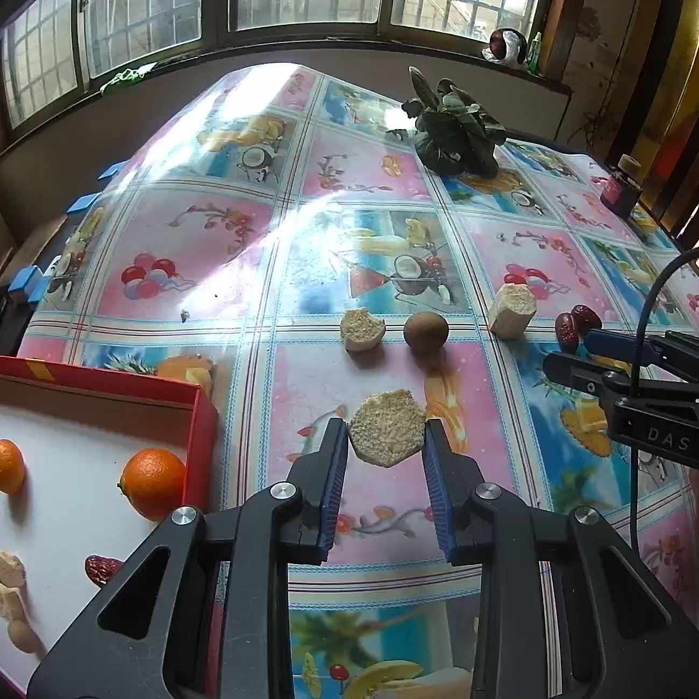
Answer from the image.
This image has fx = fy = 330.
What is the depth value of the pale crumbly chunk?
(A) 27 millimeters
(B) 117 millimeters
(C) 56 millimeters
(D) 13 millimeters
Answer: (B) 117 millimeters
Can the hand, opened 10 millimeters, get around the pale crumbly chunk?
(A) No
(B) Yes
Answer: (A) No
